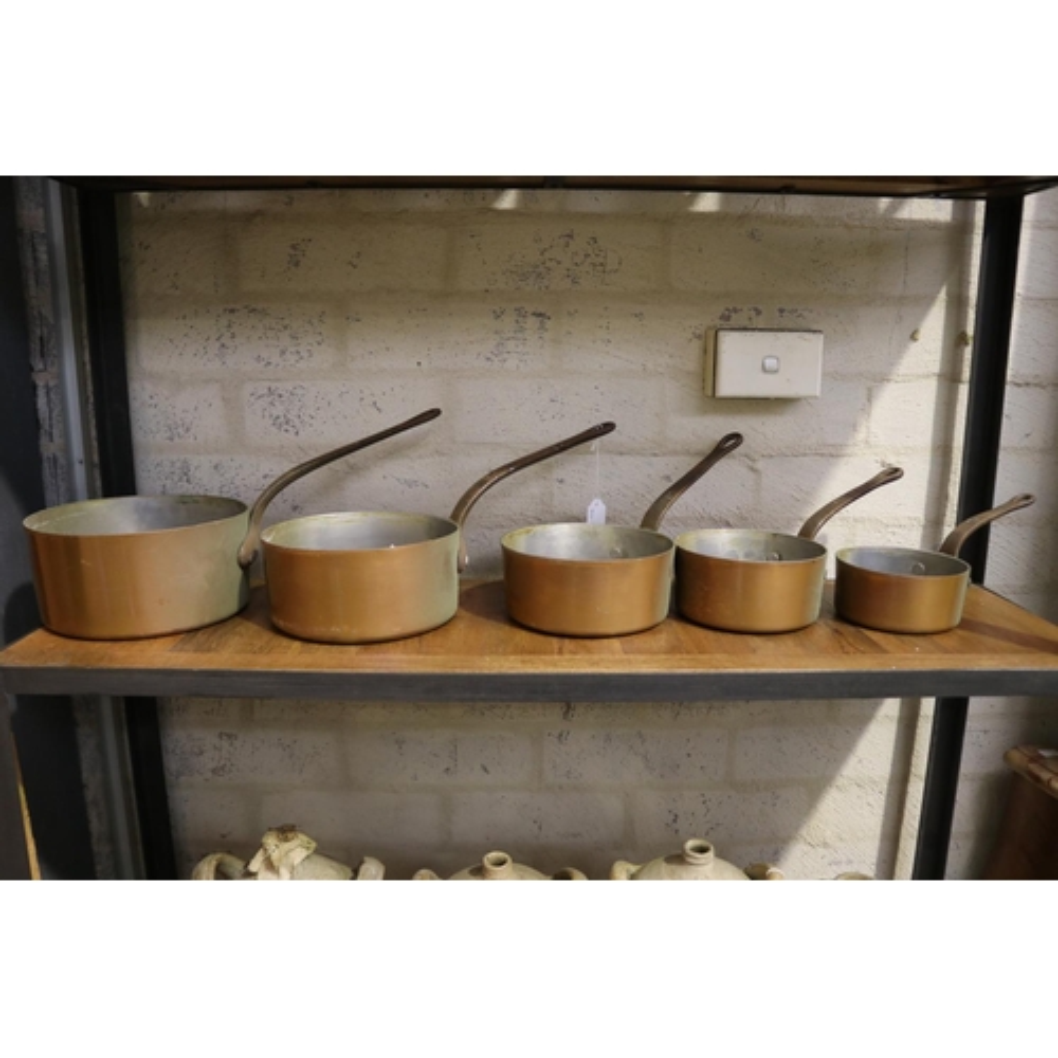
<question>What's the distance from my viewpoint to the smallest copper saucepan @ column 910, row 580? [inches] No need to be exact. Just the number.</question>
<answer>42</answer>
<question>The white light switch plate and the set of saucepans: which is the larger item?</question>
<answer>set of saucepans</answer>
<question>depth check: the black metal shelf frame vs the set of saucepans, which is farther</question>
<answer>black metal shelf frame</answer>
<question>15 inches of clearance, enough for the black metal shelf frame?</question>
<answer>Nope</answer>
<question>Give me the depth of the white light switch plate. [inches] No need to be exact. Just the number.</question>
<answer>48</answer>
